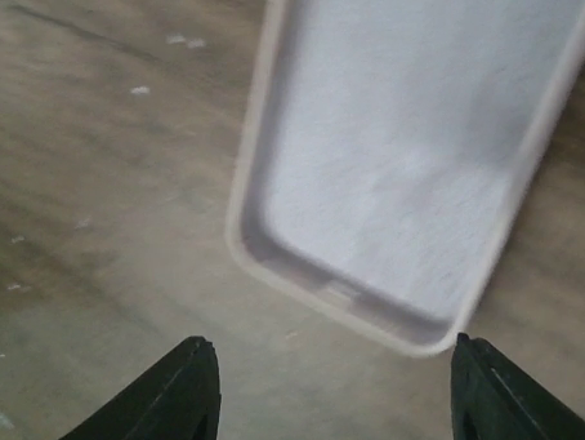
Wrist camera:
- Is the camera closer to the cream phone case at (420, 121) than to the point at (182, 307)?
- Yes
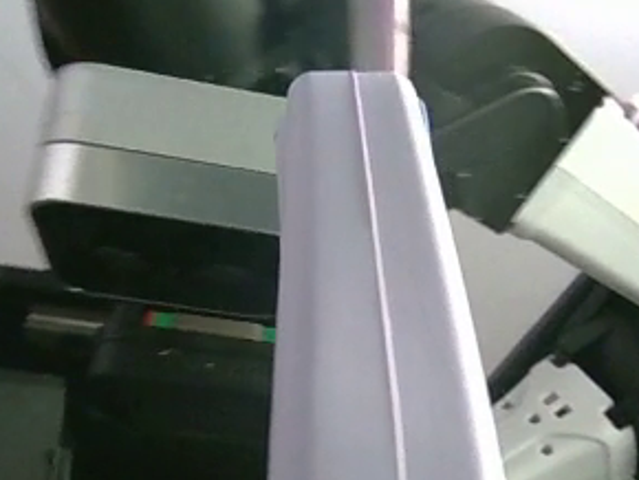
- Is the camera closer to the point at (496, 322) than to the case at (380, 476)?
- No
